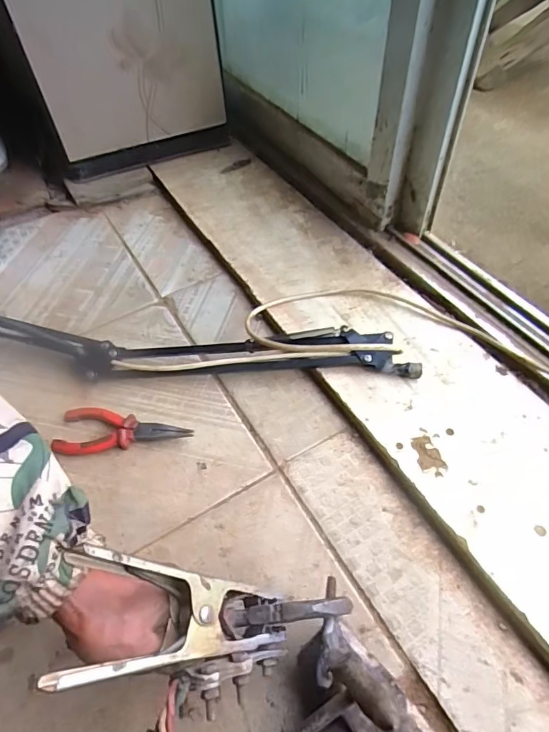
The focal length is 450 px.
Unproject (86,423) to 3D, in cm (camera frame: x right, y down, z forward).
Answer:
(-20.9, 6.3, 50.2)

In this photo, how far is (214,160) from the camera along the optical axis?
762 mm

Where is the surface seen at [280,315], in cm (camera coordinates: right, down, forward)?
(0.7, -6.4, 57.0)

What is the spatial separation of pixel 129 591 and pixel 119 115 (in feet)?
2.311

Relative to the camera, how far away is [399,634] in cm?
36.8

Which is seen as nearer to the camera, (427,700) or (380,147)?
(427,700)

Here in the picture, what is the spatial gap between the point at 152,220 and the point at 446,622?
2.108 ft

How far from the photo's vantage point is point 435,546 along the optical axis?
1.348 feet

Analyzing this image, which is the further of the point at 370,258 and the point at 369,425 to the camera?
the point at 370,258

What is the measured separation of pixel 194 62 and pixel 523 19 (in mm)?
586

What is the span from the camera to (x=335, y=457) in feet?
1.530

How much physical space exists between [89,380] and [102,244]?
9.91 inches

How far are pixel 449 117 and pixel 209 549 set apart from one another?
20.85 inches

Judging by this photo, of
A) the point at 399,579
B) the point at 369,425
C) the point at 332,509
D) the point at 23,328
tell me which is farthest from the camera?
the point at 23,328

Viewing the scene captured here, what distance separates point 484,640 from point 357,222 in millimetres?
512

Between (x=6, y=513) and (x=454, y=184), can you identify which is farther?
(x=454, y=184)

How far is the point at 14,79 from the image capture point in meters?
0.809

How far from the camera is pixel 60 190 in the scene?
0.754 meters

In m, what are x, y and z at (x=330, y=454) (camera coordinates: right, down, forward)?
(0.058, 0.092, 0.468)

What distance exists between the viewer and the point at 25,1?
60.7 centimetres

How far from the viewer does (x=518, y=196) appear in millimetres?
627

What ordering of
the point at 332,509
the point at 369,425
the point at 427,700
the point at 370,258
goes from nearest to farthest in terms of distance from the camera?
the point at 427,700, the point at 332,509, the point at 369,425, the point at 370,258

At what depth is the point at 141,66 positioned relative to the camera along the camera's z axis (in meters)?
0.637
